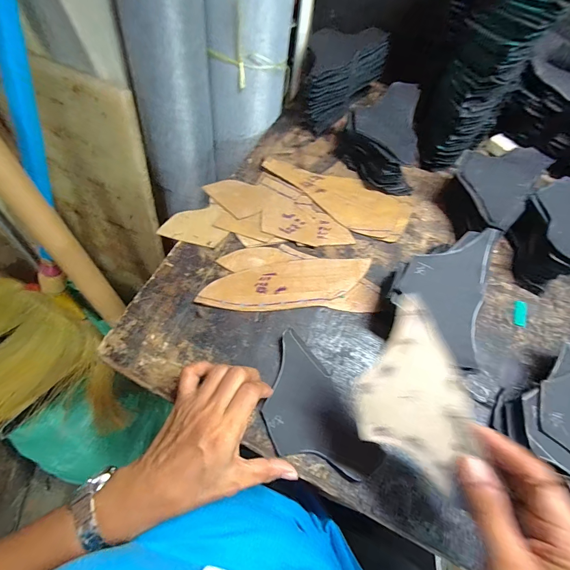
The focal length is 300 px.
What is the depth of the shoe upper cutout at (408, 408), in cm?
22.4
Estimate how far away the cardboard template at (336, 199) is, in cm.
43.0
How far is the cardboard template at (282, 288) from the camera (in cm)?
36.8
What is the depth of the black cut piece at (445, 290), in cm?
30.0
